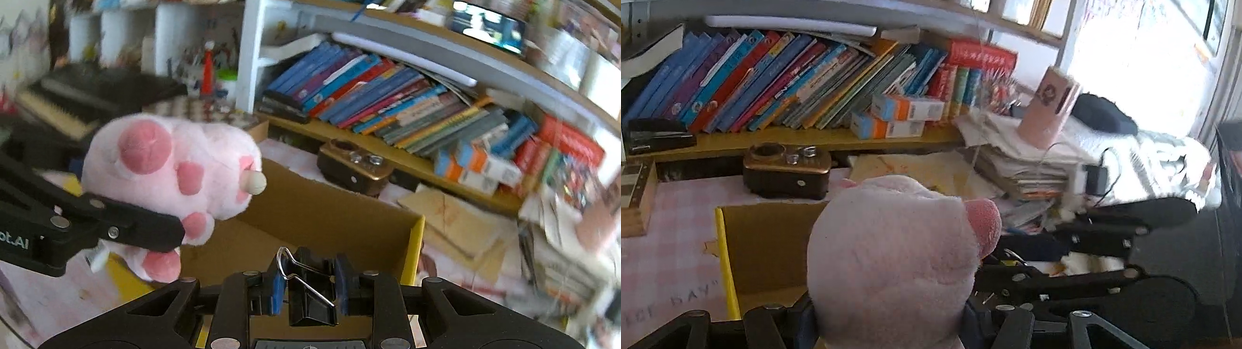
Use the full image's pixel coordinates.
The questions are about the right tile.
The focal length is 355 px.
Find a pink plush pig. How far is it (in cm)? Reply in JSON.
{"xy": [897, 271], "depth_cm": 10.6}
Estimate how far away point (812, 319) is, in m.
0.113
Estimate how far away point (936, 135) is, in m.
0.756
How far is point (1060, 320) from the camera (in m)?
0.132
